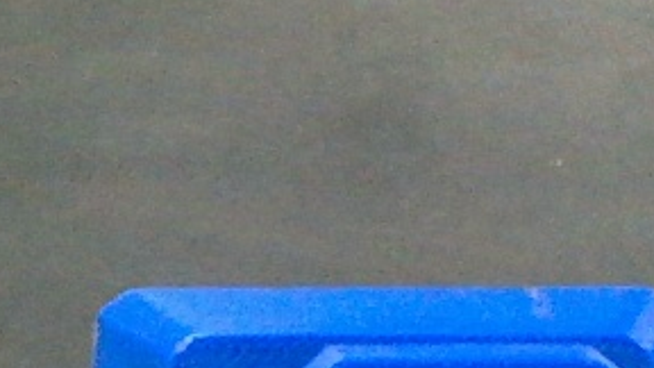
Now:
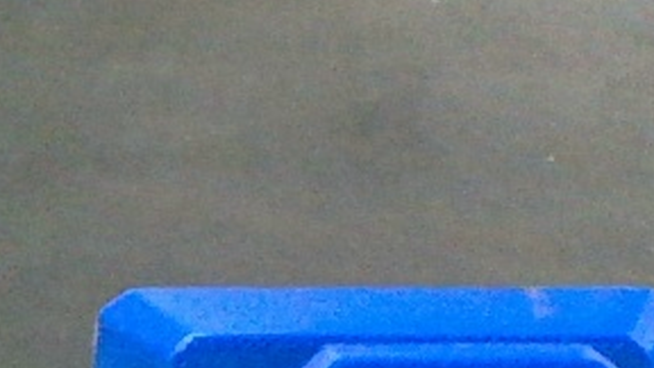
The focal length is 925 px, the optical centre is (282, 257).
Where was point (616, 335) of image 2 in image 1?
on the gripper
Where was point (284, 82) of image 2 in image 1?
[275, 76]
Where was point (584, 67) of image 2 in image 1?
[594, 56]
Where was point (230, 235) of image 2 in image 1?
[210, 252]
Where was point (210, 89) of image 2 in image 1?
[195, 83]
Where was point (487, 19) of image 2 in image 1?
[492, 3]
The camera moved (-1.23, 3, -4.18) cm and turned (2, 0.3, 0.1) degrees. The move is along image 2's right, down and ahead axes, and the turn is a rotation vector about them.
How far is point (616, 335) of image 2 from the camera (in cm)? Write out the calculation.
Match in image 1: it moves with the camera, so can't triangulate
Estimated depth ≈ 6.9 cm
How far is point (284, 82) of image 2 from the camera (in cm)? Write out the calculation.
Match in image 1: (275, 76)
Lens distortion: small
With the camera's turn undone = (275, 76) rotated by (-2, -0.3, -0.1) degrees = (270, 109)
Shift in y = 109 − 82 = 27 px
Pixels from centre = 109 − 257 = -148 px
Depth = (focal length × move down − pixels from centre × move ahead) ÷ shift = (925 × 3 − (-148) × (-4.18)) ÷ 27 = (2775 − 618.64) ÷ 27 = 2156.36 ÷ 27 = 79.9 cm
